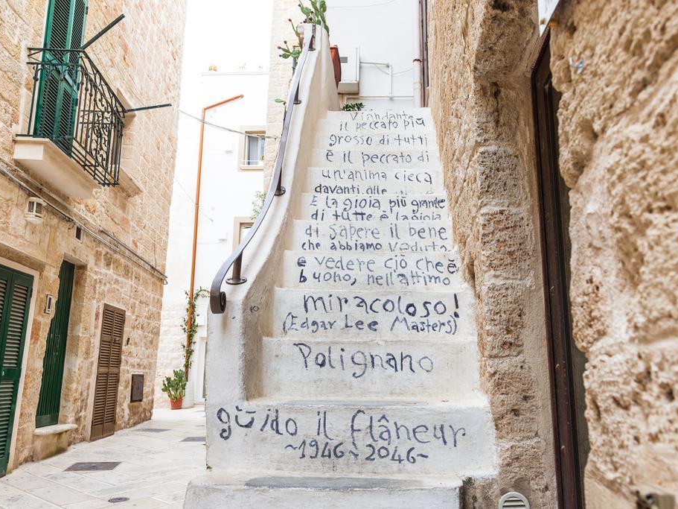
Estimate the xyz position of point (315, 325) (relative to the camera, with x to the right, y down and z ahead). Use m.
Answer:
(-0.12, 0.36, 2.78)

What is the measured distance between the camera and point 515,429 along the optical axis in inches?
78.5

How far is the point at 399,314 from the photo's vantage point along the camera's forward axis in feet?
9.12

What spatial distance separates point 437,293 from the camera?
2.76 m

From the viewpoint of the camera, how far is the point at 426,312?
275cm

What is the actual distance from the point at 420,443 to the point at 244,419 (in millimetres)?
705

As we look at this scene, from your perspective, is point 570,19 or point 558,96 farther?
point 558,96

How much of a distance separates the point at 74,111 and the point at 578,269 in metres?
5.74

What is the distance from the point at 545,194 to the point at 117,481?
4.04m

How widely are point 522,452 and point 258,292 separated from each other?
1.31 meters

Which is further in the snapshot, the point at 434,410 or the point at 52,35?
the point at 52,35

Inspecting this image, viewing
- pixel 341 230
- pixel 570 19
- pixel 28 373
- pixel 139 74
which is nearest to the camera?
pixel 570 19

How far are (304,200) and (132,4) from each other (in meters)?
5.91

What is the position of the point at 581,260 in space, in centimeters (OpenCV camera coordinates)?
(57, 1, 126)

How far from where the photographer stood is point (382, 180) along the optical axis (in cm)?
401

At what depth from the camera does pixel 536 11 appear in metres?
2.05

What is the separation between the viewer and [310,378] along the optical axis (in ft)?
8.21

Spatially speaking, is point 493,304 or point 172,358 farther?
point 172,358

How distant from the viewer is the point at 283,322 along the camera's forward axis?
9.10ft

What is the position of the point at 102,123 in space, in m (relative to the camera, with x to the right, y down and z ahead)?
(-2.67, -1.48, 6.21)

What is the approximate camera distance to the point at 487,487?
1.97 meters

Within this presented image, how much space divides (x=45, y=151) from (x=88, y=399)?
3205 mm

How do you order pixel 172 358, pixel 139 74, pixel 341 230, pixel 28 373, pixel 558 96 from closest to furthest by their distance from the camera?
pixel 558 96 < pixel 341 230 < pixel 28 373 < pixel 139 74 < pixel 172 358
